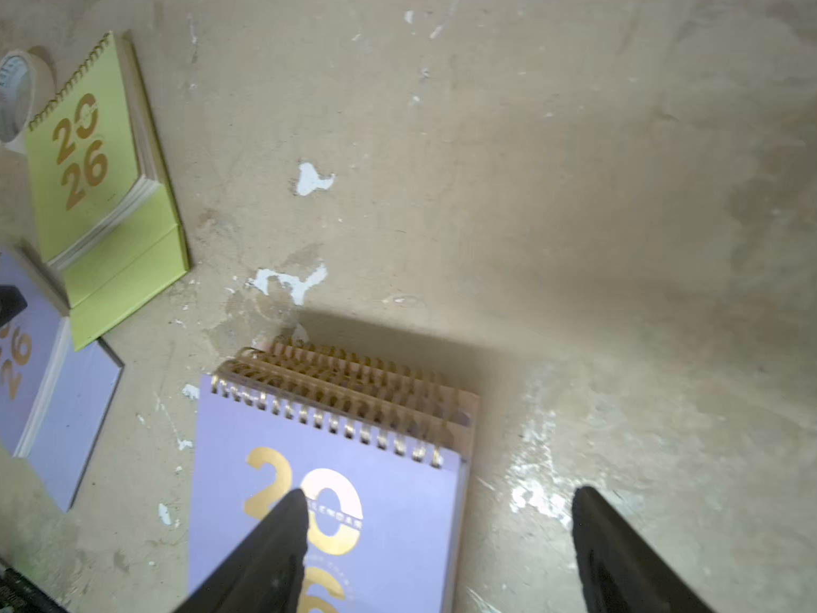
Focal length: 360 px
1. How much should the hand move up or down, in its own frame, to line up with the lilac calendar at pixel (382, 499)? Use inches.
Down: 2.1 inches
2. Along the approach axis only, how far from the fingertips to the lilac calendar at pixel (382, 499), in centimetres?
4.3 centimetres
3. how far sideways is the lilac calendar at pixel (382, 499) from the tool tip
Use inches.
Left: 1.0 inches
